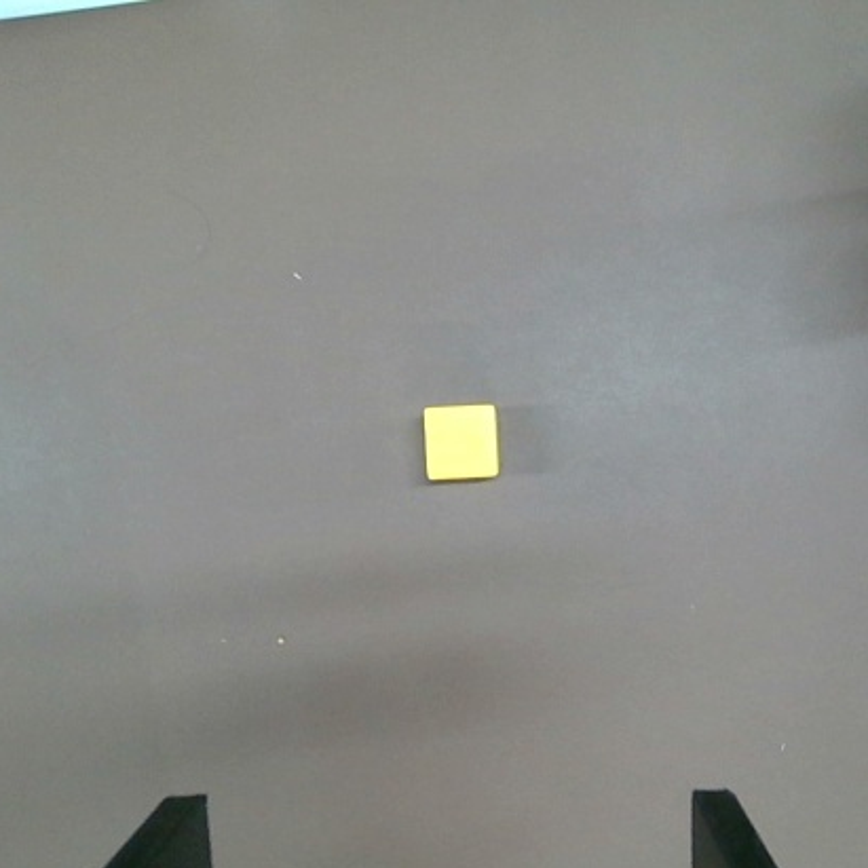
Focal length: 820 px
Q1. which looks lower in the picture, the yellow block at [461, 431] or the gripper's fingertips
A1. The gripper's fingertips.

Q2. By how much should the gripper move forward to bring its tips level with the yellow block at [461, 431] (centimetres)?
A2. Approximately 41.5 cm.

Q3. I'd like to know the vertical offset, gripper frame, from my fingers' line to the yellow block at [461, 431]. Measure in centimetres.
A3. Up by 6.7 cm.

